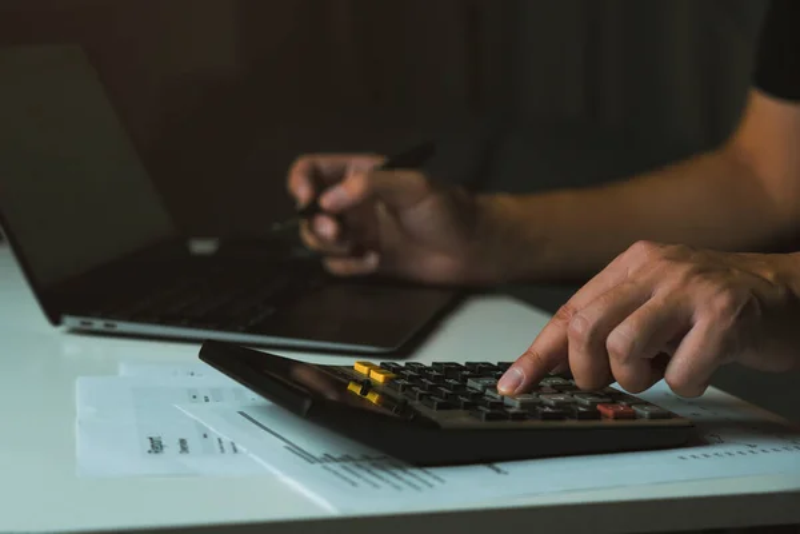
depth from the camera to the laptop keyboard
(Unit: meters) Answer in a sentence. The distance between the lens and the laptop keyboard is 0.875 m.
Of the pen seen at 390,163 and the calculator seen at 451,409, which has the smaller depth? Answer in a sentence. Of the pen seen at 390,163 and the calculator seen at 451,409, the shallower in depth is the calculator.
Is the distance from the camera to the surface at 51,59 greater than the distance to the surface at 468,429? yes
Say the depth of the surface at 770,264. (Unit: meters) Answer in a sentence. Along the camera's viewing axis, the surface at 770,264 is 0.727 m out.
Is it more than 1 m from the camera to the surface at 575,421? no
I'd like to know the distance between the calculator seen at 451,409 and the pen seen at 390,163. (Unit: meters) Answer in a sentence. Taking depth into account, the calculator seen at 451,409 and the pen seen at 390,163 are 0.380 m apart.
